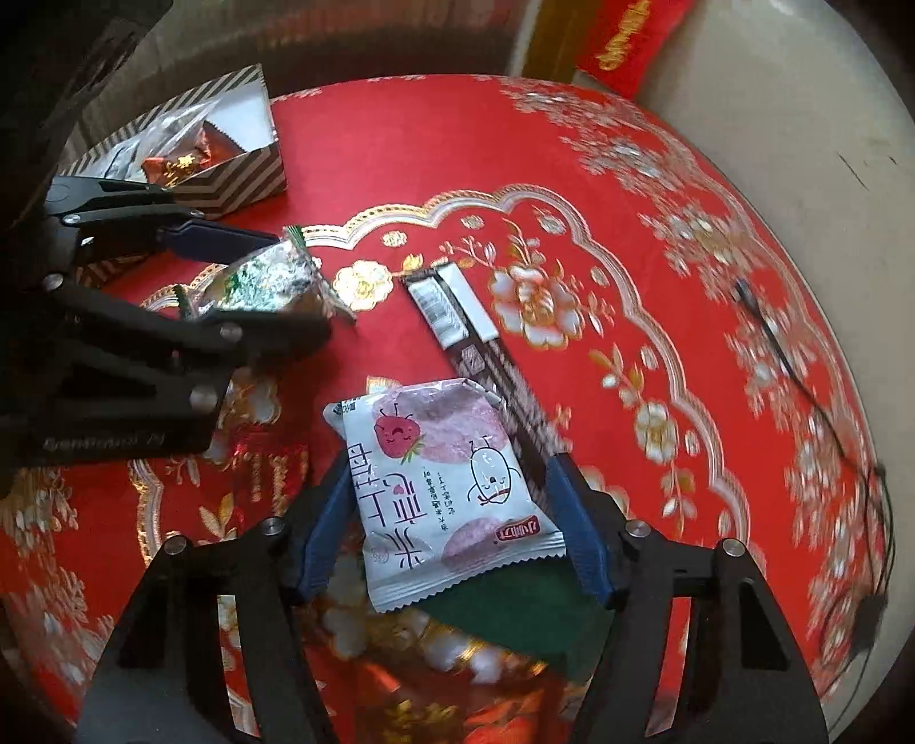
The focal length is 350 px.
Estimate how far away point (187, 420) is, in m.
0.07
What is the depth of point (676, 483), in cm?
13.8
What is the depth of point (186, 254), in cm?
11.2
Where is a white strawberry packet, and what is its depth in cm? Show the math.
Location: (446, 507)
Endpoints: (359, 508), (516, 458)
Apparent span = sqrt((516 - 359)^2 + (508 - 458)^2) = 165 px
True span: about 5.1 cm
Depth = focal length * true span / apparent span = 350 * 5.1 / 165 = 10.8 cm
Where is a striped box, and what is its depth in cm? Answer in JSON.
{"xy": [252, 177], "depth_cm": 15.2}
